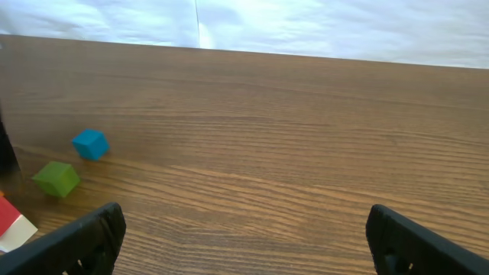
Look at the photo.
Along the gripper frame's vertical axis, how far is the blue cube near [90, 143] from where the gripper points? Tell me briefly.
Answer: You'd move 2.9 inches down.
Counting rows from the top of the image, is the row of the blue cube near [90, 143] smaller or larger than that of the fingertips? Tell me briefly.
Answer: The row number is smaller for the blue cube near [90, 143].
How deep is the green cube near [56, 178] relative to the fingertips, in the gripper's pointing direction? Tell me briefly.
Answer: Approx. 5.2 inches.
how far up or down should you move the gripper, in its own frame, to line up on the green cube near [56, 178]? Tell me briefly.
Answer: Move 3.3 inches down.
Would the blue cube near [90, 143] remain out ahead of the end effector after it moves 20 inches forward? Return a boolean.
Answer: false
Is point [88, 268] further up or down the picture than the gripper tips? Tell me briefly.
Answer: In the picture, point [88, 268] appears further down.
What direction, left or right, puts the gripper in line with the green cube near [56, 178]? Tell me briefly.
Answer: Looks like left.
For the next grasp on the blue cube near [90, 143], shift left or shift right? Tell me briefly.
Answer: That's left.
